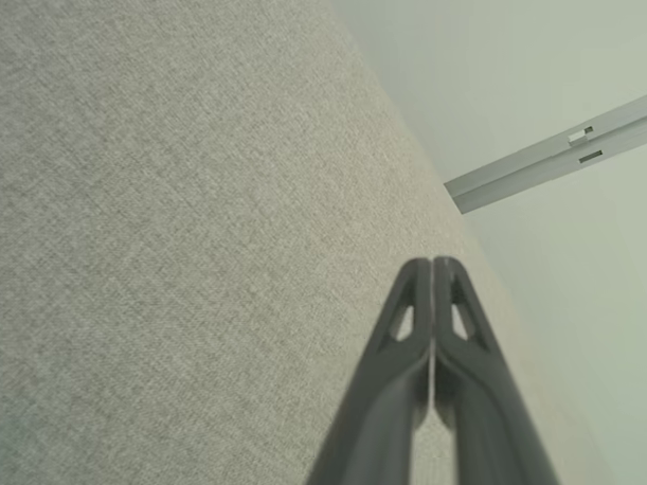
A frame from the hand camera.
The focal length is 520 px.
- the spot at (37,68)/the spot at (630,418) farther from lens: spot at (630,418)
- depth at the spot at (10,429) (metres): 0.141
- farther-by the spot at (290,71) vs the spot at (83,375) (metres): 0.138
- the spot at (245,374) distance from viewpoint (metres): 0.200
